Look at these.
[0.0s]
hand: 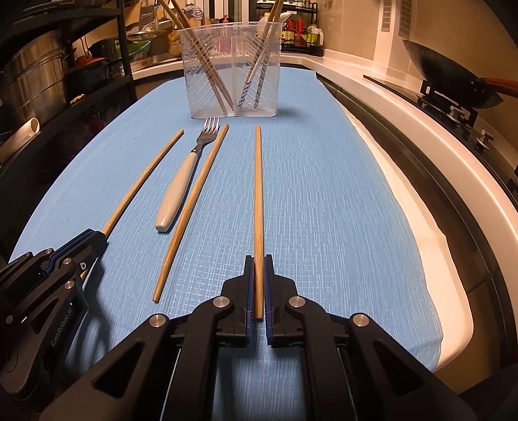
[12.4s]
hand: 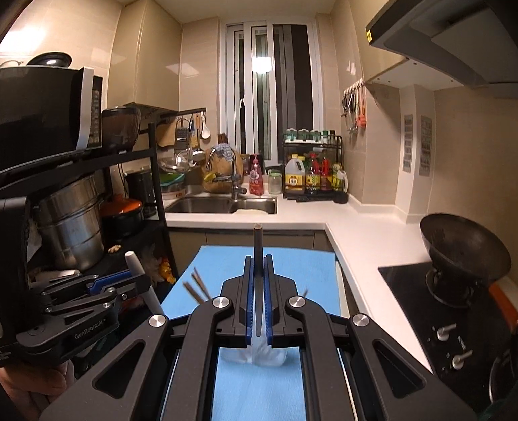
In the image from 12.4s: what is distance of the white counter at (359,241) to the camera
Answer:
73.7 centimetres
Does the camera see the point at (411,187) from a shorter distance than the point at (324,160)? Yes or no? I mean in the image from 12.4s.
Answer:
yes
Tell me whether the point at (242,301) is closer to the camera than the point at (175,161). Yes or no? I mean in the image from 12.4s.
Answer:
yes
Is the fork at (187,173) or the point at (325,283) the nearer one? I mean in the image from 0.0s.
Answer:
the point at (325,283)
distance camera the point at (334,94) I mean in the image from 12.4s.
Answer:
124.1 centimetres
